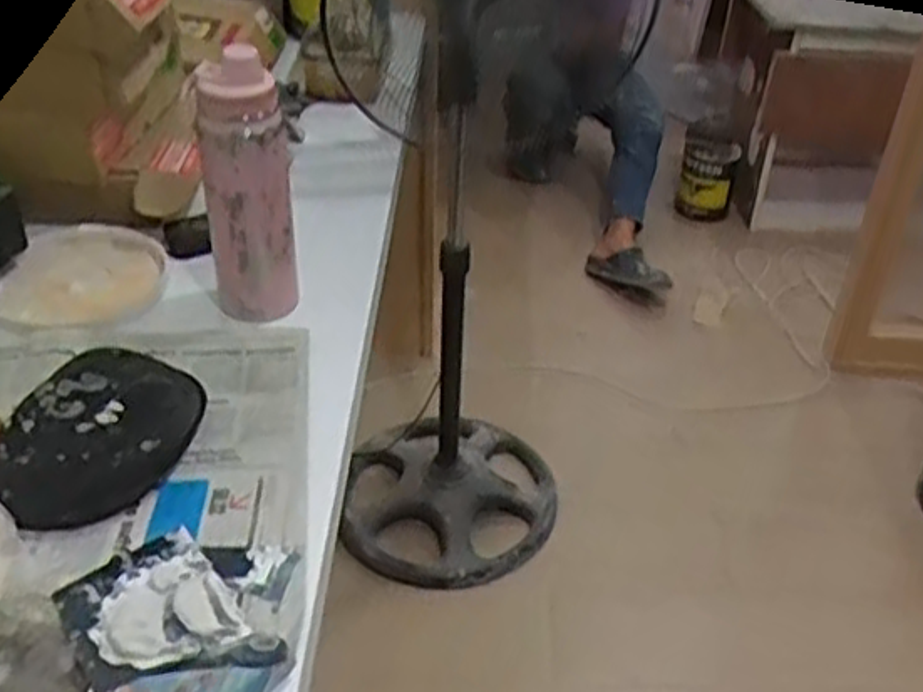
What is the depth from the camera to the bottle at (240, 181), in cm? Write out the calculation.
Edge pixels: (231, 44), (265, 322)
True size across the view ≈ 27.3 cm
Size in the image = √((265 - 231)² + (322 - 44)²) = 280 px
Focal length ≈ 990 px
Depth = focal length · true size / size in the image = 990 · 27.3 / 280 = 96.5 cm
